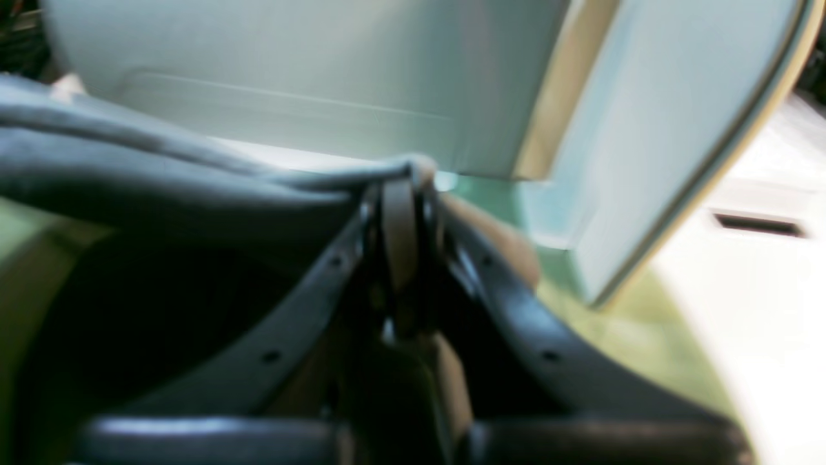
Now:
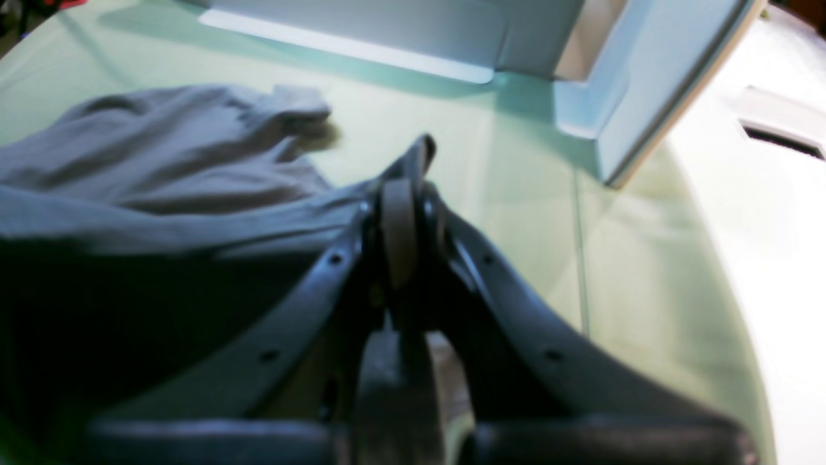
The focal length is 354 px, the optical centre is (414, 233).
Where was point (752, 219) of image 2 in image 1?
[756, 333]
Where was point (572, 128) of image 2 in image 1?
[544, 237]
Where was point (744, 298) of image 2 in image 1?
[776, 453]
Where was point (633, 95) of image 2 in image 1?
[606, 211]
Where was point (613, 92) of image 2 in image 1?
[583, 199]
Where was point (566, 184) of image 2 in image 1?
[549, 312]
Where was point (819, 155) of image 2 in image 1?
[797, 232]
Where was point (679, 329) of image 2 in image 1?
out of view
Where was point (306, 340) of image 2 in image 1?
on the gripper
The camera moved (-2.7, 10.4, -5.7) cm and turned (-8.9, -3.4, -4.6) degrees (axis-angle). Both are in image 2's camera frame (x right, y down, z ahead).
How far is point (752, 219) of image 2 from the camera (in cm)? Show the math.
Same point in image 1: (756, 333)
Lens distortion: small
Corrected for the turn = (756, 333) rotated by (8.9, 3.4, 4.6) degrees = (777, 308)
Shift in y = 308 - 219 = 89 px
Pixels from centre = 308 - 233 = 75 px
Depth = (focal length × move down - pixels from centre × move ahead) / shift = (354 × 10.4 - 75 × (-5.7)) / 89 = (3681.6 - (-427.5)) / 89 = 4109.1 / 89 = 46.2 cm
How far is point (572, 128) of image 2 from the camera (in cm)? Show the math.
Same point in image 1: (544, 237)
Lens distortion: small
Corrected for the turn = (544, 237) rotated by (8.9, 3.4, 4.6) degrees = (571, 193)
Shift in y = 193 - 128 = 65 px
Pixels from centre = 193 - 233 = -40 px
Depth = (focal length × move down - pixels from centre × move ahead) / shift = (354 × 10.4 - (-40) × (-5.7)) / 65 = (3681.6 - 228) / 65 = 3453.6 / 65 = 53.1 cm
